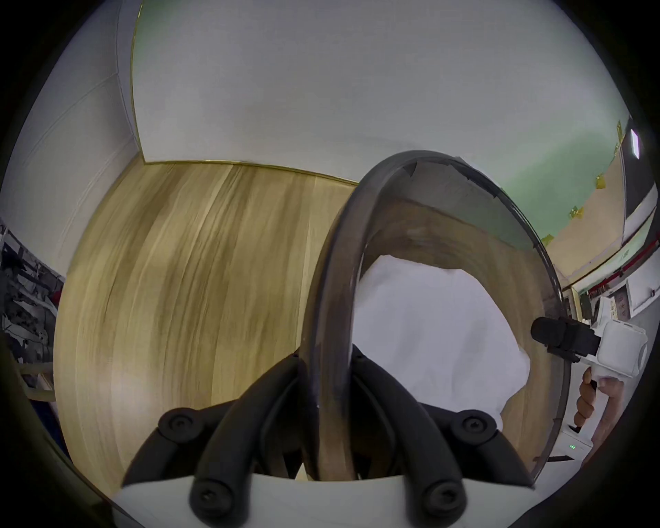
**the point at 286,342 vs the point at 265,234, which is further away
Return JSON.**
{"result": "point at 265,234"}

**the point at 203,279 vs the point at 257,201, which is further away
Return JSON.**
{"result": "point at 257,201"}

**the point at 231,340 vs the point at 225,132, which is further away
Return JSON.**
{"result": "point at 225,132"}

**Check whether the distance from the camera to the point at 217,290 exceeds 80 millimetres. Return JSON.**
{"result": true}

**What distance is there between the point at 225,132 and the point at 217,290, in mm? Return JSON.**
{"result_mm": 222}

